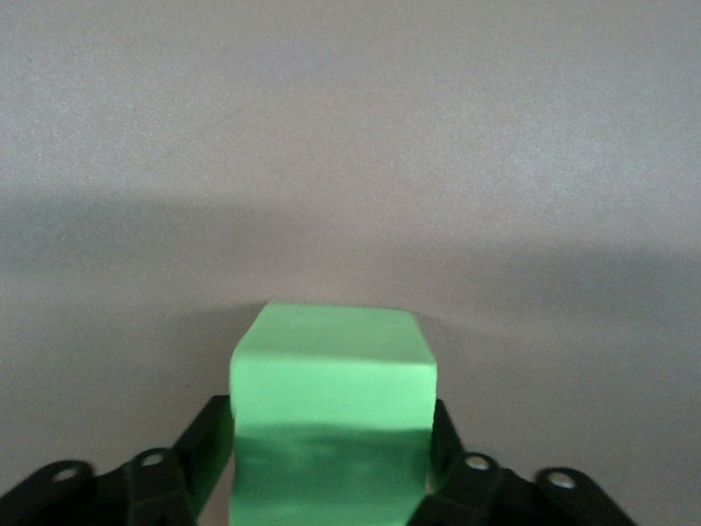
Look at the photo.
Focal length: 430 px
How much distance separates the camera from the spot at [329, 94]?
Around 165 mm.
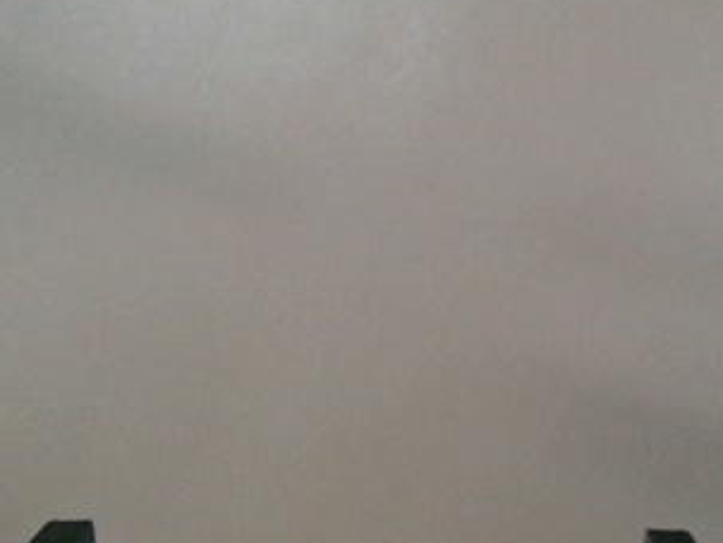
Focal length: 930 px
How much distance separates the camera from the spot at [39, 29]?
Around 444 mm.
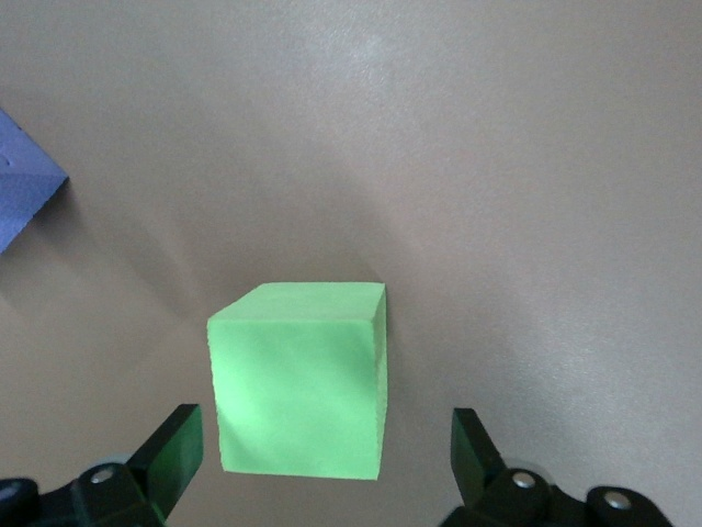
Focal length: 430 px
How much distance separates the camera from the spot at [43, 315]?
Around 217 mm.
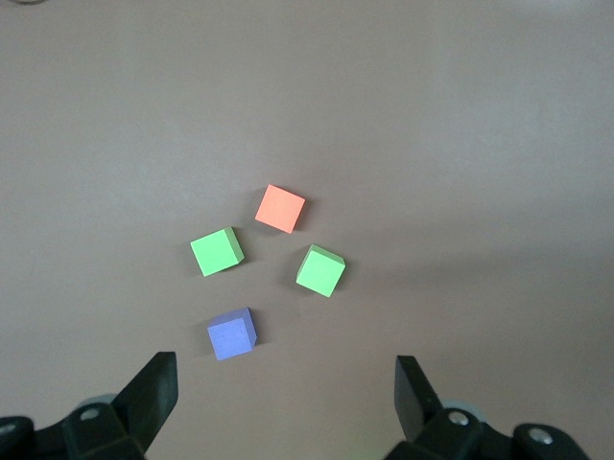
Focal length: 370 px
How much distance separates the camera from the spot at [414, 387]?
Around 123 mm.
